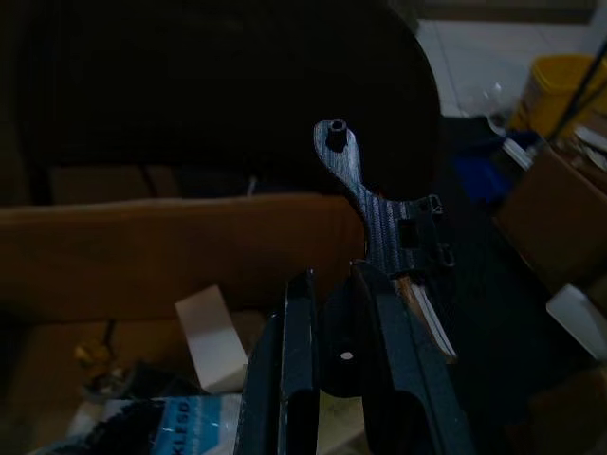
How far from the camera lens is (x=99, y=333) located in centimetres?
43.2

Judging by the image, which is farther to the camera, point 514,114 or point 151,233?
point 514,114

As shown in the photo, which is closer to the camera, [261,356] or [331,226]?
[261,356]

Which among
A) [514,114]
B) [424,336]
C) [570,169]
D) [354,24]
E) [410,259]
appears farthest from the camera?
[514,114]

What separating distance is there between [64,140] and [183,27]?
0.149 meters

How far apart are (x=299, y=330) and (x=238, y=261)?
0.281 metres

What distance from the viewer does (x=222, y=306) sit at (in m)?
0.374

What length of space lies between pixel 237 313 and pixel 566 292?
2.445ft

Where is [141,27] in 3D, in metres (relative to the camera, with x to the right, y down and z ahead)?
(-0.127, -0.152, 0.300)

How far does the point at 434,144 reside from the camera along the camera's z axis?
1.005 feet

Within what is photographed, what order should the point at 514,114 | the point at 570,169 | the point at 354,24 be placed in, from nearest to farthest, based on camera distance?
the point at 354,24
the point at 570,169
the point at 514,114

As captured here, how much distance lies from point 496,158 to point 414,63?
3.545 ft

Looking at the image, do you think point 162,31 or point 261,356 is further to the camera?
point 162,31

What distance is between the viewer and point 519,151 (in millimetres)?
1093

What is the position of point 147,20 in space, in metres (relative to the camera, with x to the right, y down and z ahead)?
(-0.122, -0.156, 0.298)

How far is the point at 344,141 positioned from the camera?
0.151 meters

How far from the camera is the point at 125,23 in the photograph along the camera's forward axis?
0.983ft

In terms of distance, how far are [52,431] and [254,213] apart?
0.291 metres

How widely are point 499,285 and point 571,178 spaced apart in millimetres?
295

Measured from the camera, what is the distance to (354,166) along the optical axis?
0.142m

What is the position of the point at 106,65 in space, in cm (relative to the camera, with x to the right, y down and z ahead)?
(-16.2, -12.8, 31.4)

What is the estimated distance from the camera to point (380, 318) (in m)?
0.078

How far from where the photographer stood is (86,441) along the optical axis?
297 mm
